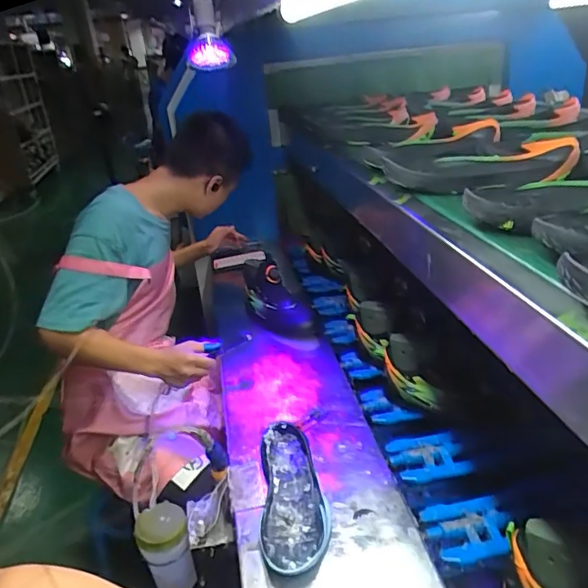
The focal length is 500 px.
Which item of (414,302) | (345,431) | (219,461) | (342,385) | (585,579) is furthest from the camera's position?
(414,302)

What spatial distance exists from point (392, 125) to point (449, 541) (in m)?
0.920

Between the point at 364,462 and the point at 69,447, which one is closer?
the point at 364,462

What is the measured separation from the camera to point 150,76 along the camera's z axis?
1015 mm

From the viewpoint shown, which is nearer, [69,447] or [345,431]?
[345,431]

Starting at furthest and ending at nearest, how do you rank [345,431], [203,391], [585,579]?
1. [203,391]
2. [345,431]
3. [585,579]

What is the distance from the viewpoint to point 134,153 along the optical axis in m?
1.178

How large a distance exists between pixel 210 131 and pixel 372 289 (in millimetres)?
530

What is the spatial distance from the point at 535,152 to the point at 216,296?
39.73 inches

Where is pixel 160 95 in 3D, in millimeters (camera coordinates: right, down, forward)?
(-280, -418, 1045)

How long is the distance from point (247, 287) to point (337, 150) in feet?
1.292

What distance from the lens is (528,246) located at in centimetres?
53.9

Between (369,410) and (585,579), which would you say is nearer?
(585,579)

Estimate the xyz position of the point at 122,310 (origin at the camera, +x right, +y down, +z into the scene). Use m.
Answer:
(-0.364, 0.036, 1.063)

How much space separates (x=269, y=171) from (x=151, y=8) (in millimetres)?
805

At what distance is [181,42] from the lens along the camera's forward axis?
0.922 metres

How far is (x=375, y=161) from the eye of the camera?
855 millimetres

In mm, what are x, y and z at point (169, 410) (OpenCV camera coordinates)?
(-275, 257, 1108)

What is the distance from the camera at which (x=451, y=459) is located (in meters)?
0.846

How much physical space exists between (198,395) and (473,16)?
4.580 ft

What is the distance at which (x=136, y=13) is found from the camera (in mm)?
905

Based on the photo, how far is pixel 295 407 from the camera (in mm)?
942

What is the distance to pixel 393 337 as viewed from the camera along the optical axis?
94.5 cm
